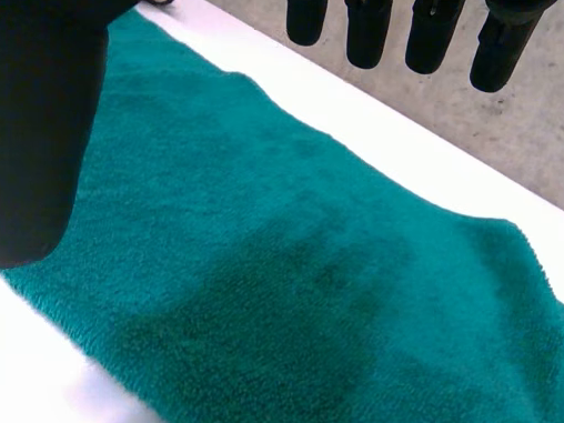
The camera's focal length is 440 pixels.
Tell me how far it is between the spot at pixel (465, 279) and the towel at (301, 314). Straight line: 14.4 cm.
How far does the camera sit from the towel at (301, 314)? Looks like 22.2 cm.
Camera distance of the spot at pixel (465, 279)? It's roughly 30.3 cm from the lens.
